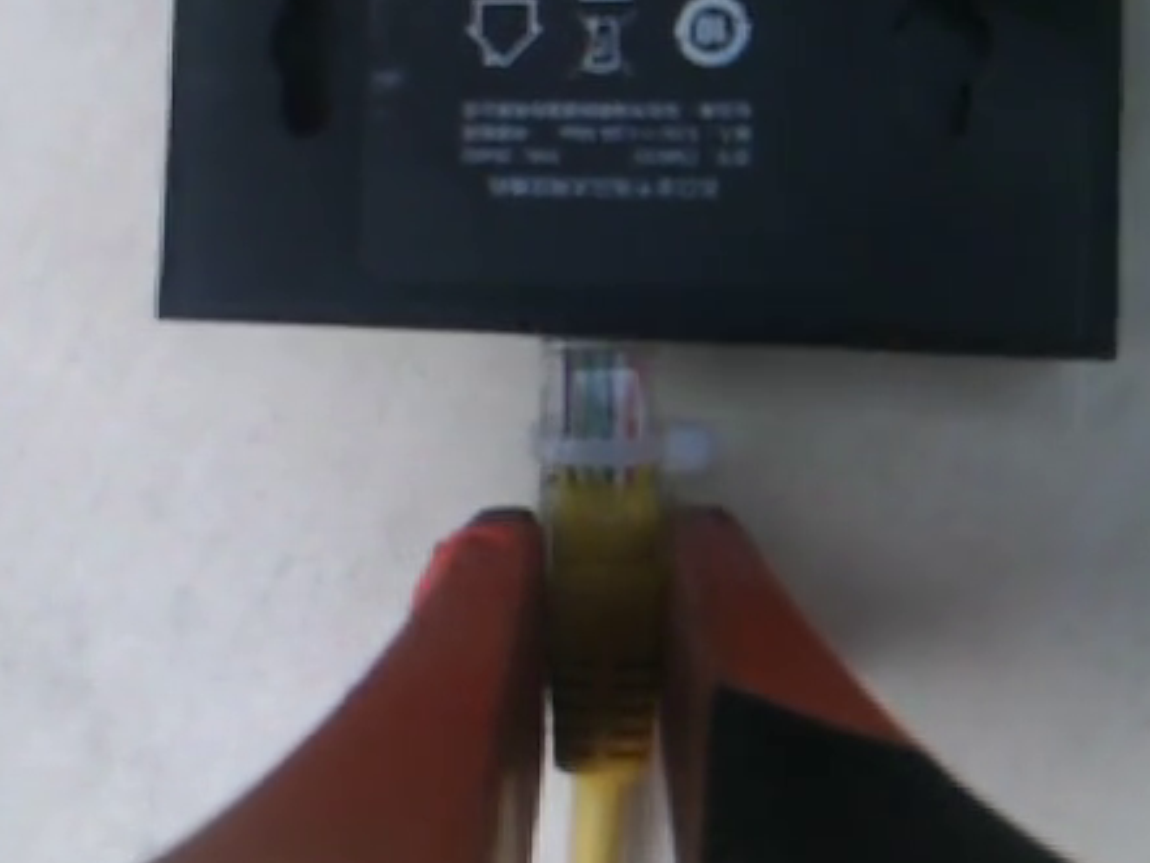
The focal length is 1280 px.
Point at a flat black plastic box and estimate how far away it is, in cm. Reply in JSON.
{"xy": [650, 84], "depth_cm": 10.7}
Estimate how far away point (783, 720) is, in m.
0.081
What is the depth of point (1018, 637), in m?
0.123
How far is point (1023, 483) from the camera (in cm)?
12.3
